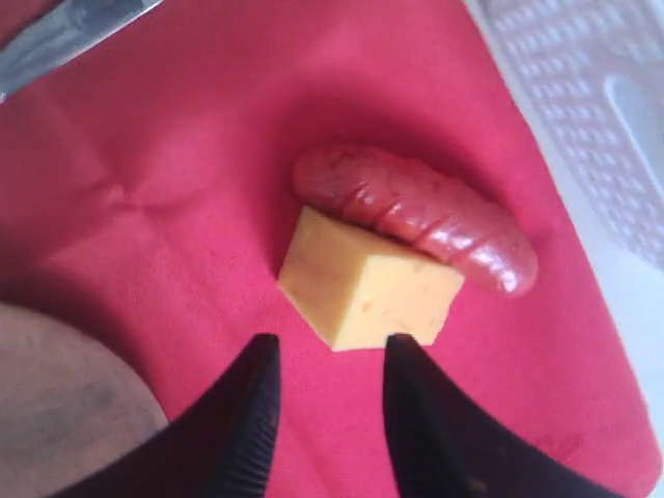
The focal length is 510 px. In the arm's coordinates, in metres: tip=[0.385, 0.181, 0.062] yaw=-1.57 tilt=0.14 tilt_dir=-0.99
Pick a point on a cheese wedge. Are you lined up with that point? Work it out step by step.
Cheese wedge: at (360, 285)
Where the gripper would land: (315, 289)
Error right in the image ≈ 0.013 m
Error up in the image ≈ 0.006 m
Image right, in the arm's axes = (cos(yaw), sin(yaw)) = (cos(-1.57), sin(-1.57)) = (0.001, -1.000)
Image up, in the arm's axes = (-sin(yaw), cos(yaw)) = (1.000, 0.001)
Move = error right × image right + error up × image up = 0.013 × (0.001, -1.000) + 0.006 × (1.000, 0.001) = (0.006, -0.013) m
Goal = tip + move = (0.385, 0.181) + (0.006, -0.013) = (0.391, 0.168) m
Distance to move = √(0.006² + (-0.013)²) = 0.014 m
Lined up (within 0.02 m)? 0.014 < 0.02, so yes
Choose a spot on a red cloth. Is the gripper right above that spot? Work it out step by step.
Red cloth: at (148, 202)
Where the gripper would land: (315, 289)
Error right in the image ≈ -0.056 m
Error up in the image ≈ 0.023 m
Image right, in the arm's axes = (cos(yaw), sin(yaw)) = (cos(-1.57), sin(-1.57)) = (0.001, -1.000)
Image up, in the arm's axes = (-sin(yaw), cos(yaw)) = (1.000, 0.001)
Move = error right × image right + error up × image up = -0.056 × (0.001, -1.000) + 0.023 × (1.000, 0.001) = (0.023, 0.056) m
Goal = tip + move = (0.385, 0.181) + (0.023, 0.056) = (0.408, 0.237) m
Distance to move = √(0.023² + 0.056²) = 0.061 m
Lined up (within 0.02 m)? 0.061 ≥ 0.02, so no
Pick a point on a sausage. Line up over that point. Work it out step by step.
Sausage: at (379, 191)
Where the gripper would land: (315, 289)
Error right in the image ≈ 0.021 m
Error up in the image ≈ 0.031 m
Image right, in the arm's axes = (cos(yaw), sin(yaw)) = (cos(-1.57), sin(-1.57)) = (0.001, -1.000)
Image up, in the arm's axes = (-sin(yaw), cos(yaw)) = (1.000, 0.001)
Move = error right × image right + error up × image up = 0.021 × (0.001, -1.000) + 0.031 × (1.000, 0.001) = (0.031, -0.021) m
Goal = tip + move = (0.385, 0.181) + (0.031, -0.021) = (0.416, 0.160) m
Distance to move = √(0.031² + (-0.021)²) = 0.037 m
Lined up to begin with (within 0.02 m)? 0.037 ≥ 0.02, so no
